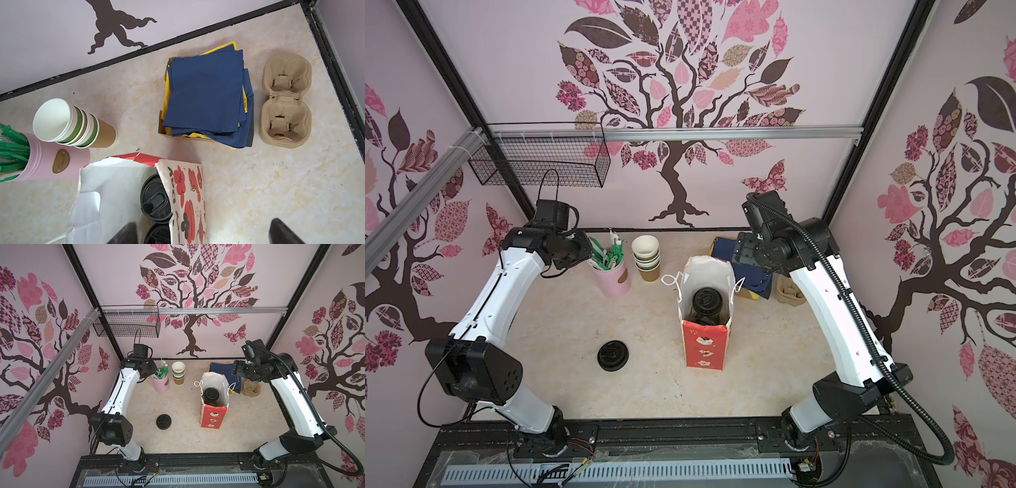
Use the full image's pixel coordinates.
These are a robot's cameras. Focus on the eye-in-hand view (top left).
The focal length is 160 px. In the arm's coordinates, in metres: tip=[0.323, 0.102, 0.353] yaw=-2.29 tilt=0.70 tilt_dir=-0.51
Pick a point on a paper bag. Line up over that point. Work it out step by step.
Paper bag: at (189, 193)
Spot straight below the gripper: (225, 186)
Error right in the picture: about -0.052 m
Error up in the picture: about 0.000 m
Picture right, in the arm's axes = (cos(yaw), sin(yaw)) = (cos(-2.29), sin(-2.29)) = (-0.659, -0.752)
Picture up, in the arm's axes = (-sin(yaw), cos(yaw)) = (0.752, -0.659)
Move = error right * picture right + error up * picture up = -0.052 * (-0.659, -0.752) + 0.000 * (0.752, -0.659) = (0.034, 0.039) m
Goal = tip + move = (0.323, 0.102) + (0.034, 0.039) = (0.357, 0.141) m
Distance to move = sqrt(0.034^2 + 0.039^2) = 0.052 m
Lined up already (within 0.02 m)? 0.052 >= 0.02, so no
